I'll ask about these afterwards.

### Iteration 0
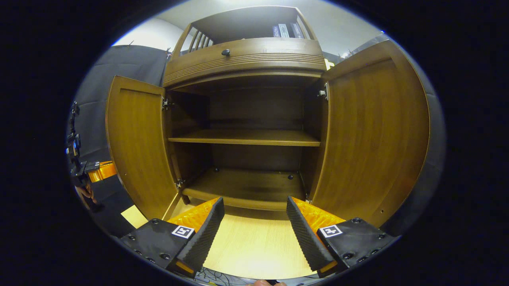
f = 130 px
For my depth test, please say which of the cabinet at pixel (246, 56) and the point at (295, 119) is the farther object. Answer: point at (295, 119)

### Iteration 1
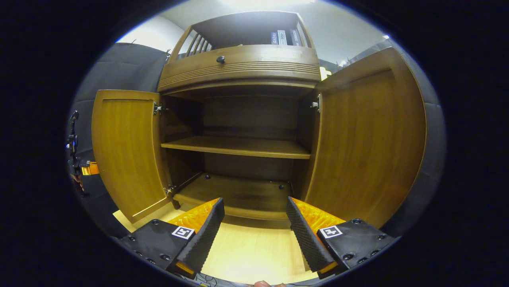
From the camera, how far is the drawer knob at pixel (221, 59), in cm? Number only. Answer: 27.2
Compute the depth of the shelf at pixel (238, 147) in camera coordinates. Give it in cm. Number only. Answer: 39.4
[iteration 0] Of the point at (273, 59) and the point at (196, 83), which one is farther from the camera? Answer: point at (196, 83)
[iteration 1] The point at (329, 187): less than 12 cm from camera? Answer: no
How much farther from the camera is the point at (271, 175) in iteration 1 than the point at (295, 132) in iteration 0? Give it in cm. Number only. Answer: 18.1
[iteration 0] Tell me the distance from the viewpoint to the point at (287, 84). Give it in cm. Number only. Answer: 46.8
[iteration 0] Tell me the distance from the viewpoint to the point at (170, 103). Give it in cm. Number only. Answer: 38.1
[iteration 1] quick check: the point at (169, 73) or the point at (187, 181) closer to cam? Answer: point at (169, 73)
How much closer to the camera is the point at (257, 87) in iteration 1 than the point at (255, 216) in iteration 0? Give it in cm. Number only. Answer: 12.2
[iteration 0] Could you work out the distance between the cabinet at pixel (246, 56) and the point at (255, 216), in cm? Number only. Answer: 65.5
